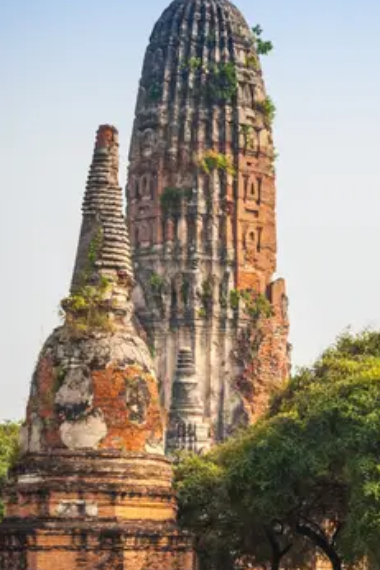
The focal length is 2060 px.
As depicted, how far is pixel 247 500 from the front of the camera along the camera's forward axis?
5142 cm

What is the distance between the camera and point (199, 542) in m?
53.9

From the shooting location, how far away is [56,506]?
46380 mm

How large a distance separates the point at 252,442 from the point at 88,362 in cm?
660

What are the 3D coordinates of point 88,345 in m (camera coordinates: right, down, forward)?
(-2.37, 1.41, 47.84)

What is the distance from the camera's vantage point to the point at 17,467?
4748 cm

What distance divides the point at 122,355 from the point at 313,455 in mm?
5564

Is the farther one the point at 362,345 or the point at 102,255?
the point at 362,345

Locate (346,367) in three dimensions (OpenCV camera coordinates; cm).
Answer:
(425, 224, 5584)

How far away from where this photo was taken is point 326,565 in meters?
69.2

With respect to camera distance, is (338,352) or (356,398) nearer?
(356,398)

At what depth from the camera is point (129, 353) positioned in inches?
1896

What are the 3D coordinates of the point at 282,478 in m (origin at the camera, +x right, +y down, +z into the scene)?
(2.28, 4.80, 50.75)

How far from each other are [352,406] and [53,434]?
7672 millimetres

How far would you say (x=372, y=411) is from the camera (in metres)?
49.9

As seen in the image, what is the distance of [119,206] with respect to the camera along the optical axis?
53.1m

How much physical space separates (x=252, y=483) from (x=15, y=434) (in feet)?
82.8

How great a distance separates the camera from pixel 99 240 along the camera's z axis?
51702mm

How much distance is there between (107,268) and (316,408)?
20.5ft

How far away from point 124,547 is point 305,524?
28.3 feet

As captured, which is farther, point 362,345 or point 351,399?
point 362,345
